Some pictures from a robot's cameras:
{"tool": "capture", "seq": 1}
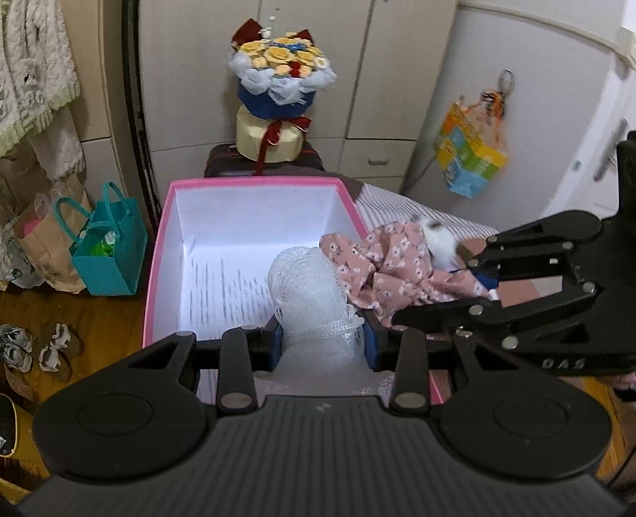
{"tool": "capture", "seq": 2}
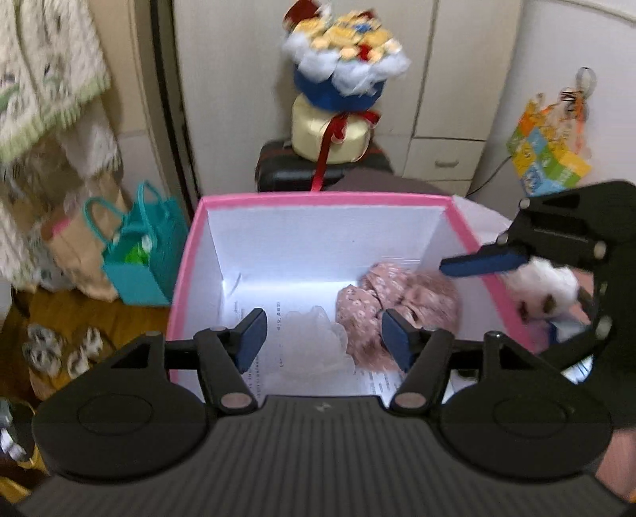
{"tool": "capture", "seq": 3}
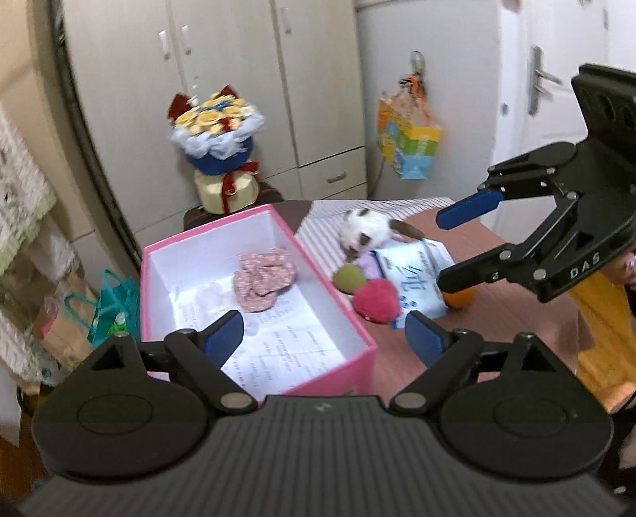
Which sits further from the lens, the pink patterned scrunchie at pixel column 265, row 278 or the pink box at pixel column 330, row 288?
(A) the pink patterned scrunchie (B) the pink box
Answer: (A) the pink patterned scrunchie
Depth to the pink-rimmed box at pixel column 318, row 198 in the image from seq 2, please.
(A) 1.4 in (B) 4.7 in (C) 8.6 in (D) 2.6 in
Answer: (C) 8.6 in
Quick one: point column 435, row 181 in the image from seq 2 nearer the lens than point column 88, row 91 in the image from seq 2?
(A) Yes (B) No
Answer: (B) No
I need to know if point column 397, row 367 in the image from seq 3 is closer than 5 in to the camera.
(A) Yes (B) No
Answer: (B) No
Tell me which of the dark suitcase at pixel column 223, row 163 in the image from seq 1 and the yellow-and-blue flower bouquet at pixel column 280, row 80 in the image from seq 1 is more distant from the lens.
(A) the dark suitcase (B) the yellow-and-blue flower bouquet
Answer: (A) the dark suitcase
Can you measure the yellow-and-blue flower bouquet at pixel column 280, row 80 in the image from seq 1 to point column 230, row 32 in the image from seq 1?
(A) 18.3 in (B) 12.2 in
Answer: (B) 12.2 in
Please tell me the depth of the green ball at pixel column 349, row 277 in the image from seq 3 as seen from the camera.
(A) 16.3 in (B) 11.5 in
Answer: (A) 16.3 in
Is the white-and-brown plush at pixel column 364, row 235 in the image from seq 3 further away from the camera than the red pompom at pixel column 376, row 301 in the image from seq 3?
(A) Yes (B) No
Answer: (A) Yes
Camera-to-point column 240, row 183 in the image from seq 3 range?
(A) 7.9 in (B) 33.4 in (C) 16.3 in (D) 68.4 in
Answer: (B) 33.4 in
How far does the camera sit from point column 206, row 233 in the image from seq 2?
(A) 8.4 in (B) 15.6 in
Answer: (A) 8.4 in
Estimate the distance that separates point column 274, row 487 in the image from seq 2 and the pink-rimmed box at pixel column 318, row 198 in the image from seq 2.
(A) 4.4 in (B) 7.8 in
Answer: (B) 7.8 in
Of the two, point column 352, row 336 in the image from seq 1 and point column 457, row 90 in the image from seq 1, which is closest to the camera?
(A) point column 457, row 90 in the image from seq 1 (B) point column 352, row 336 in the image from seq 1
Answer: (B) point column 352, row 336 in the image from seq 1
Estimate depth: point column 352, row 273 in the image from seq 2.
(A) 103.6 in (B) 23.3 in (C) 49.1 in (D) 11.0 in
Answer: (D) 11.0 in
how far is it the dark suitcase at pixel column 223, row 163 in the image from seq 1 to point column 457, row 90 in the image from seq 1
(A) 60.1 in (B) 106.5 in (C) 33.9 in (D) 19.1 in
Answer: (C) 33.9 in
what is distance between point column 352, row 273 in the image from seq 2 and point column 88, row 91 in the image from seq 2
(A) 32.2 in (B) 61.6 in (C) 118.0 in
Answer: (A) 32.2 in
